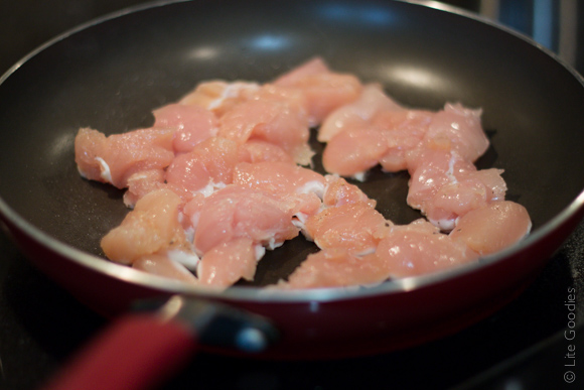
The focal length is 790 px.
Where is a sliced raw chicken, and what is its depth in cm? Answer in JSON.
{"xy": [334, 271], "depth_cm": 29.2}
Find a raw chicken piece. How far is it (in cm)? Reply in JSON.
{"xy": [372, 134], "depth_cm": 36.6}
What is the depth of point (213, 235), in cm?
31.2
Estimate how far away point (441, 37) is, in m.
0.416
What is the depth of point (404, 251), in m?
0.299
